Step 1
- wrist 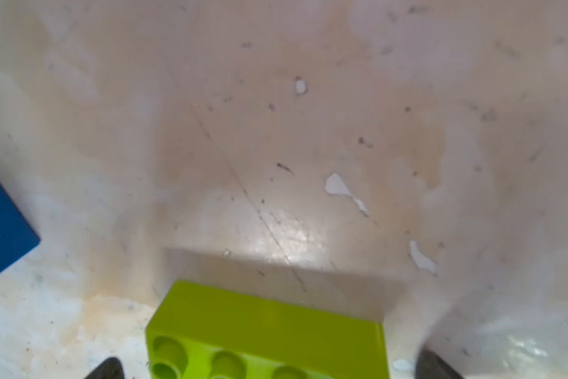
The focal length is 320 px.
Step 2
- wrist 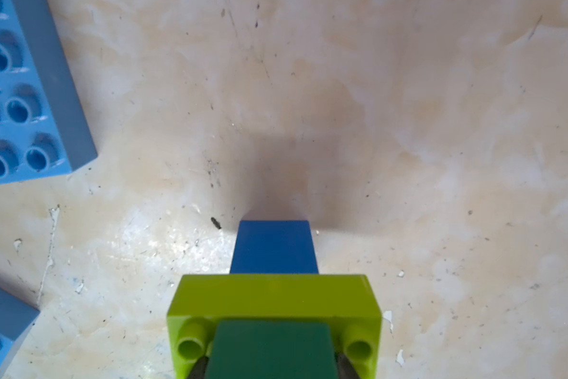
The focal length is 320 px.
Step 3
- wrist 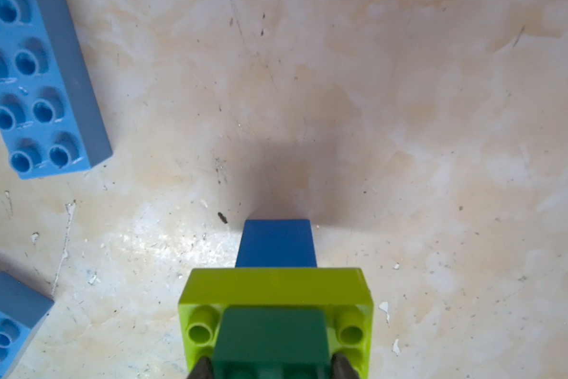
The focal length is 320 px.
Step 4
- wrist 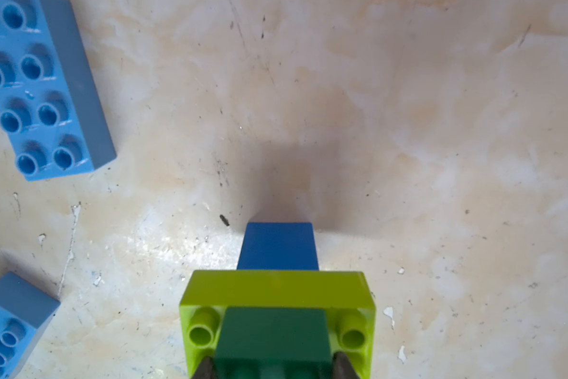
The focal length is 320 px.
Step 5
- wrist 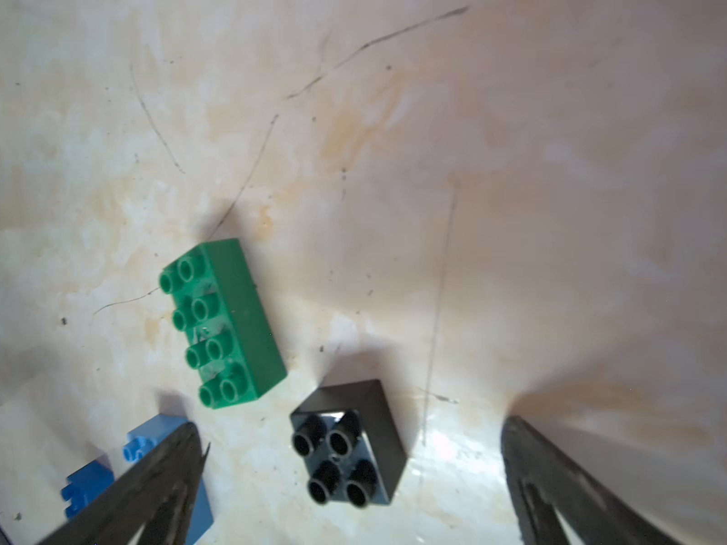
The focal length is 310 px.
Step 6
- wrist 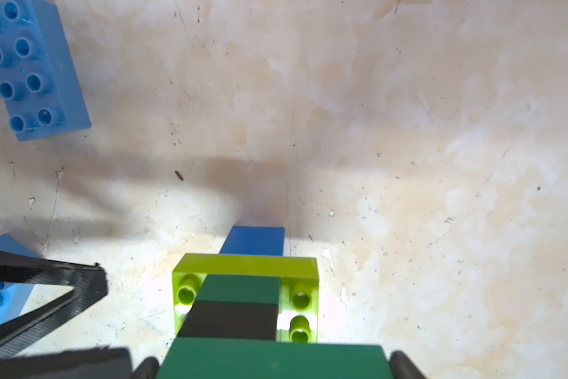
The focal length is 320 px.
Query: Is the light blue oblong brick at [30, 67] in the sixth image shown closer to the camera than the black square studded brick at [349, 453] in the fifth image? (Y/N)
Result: N
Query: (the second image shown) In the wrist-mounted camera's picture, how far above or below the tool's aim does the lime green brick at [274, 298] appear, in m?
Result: 0.023 metres up
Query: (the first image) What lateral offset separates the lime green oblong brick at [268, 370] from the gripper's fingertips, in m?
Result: 0.001 metres left
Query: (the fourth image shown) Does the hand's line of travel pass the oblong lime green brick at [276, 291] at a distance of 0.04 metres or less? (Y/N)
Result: Y
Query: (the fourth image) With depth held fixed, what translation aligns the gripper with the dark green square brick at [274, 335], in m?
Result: 0.000 metres right; 0.018 metres up
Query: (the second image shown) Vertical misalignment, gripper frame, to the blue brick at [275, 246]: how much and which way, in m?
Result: 0.011 metres up
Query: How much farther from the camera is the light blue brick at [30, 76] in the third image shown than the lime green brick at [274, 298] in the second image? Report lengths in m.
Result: 0.027 metres
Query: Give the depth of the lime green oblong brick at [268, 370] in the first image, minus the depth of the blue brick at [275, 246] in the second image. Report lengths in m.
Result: -0.047 metres
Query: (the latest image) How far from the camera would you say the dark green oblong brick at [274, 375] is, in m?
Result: around 0.084 metres
